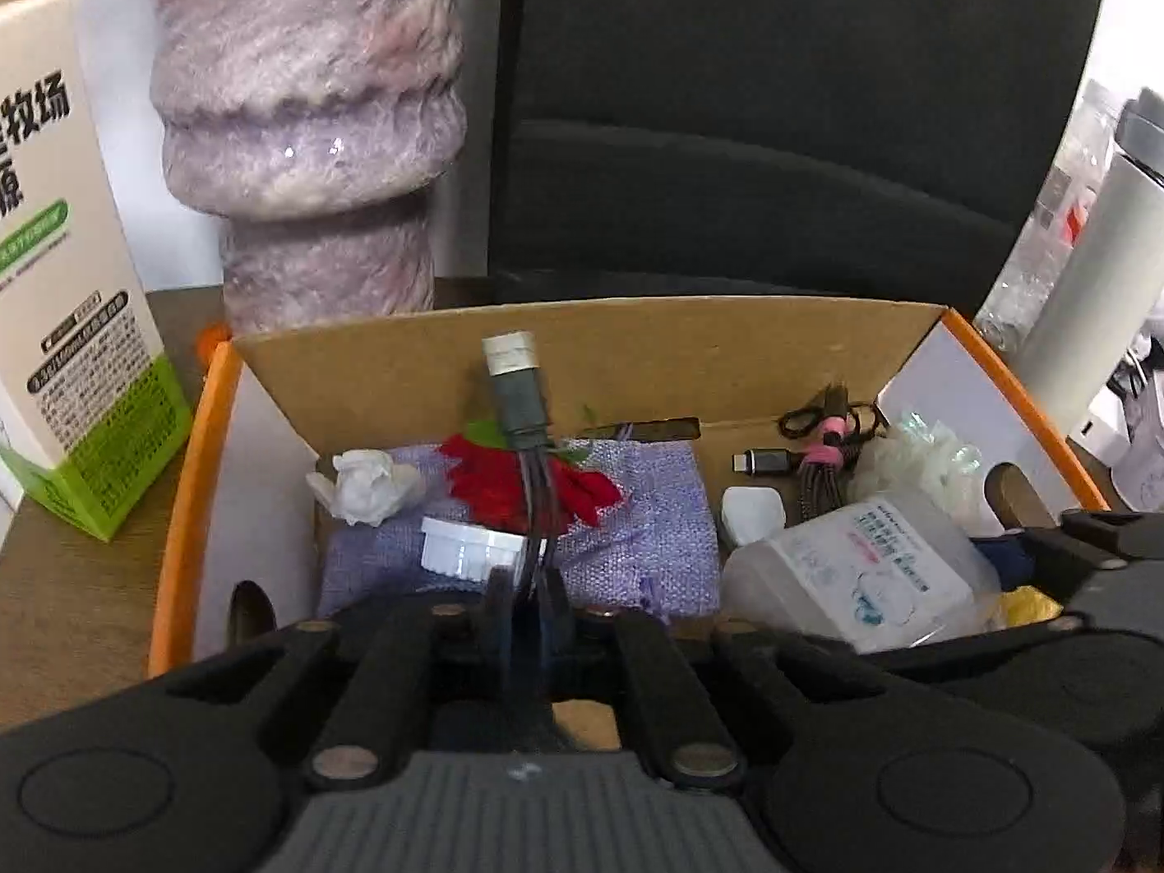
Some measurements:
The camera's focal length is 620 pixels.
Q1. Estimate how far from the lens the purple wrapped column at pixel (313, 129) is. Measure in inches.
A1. about 7.0in

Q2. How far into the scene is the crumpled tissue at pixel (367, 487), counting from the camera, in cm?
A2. about 19.2cm

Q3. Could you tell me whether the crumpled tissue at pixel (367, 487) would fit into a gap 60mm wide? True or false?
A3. true

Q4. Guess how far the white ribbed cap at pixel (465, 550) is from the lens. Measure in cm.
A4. about 17.7cm

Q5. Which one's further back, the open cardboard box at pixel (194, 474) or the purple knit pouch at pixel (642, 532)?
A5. the purple knit pouch

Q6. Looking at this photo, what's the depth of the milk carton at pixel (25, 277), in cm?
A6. about 13.6cm

